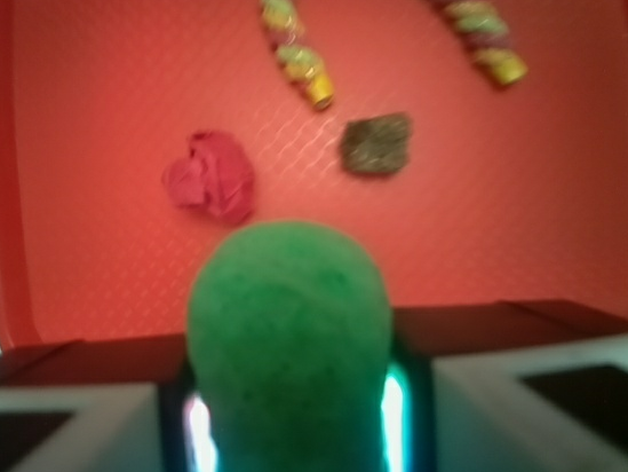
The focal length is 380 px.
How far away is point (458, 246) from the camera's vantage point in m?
0.21

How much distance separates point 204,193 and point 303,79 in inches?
3.12

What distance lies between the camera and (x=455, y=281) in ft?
0.69

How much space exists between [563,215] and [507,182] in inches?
1.49

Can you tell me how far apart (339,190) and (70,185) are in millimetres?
154

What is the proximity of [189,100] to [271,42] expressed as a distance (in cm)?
5.5

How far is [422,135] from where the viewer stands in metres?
0.21

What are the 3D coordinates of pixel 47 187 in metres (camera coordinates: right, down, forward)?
(-0.155, -0.028, 0.205)

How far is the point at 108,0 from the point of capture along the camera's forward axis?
198 millimetres

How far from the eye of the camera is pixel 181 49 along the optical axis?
201 mm

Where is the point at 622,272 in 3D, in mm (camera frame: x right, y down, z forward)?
(180, 21, 214)

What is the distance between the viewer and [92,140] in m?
0.20

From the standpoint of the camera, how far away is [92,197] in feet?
0.68

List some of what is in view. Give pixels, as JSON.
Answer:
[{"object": "green ball", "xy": [288, 327]}]

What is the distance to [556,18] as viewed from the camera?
0.669 ft
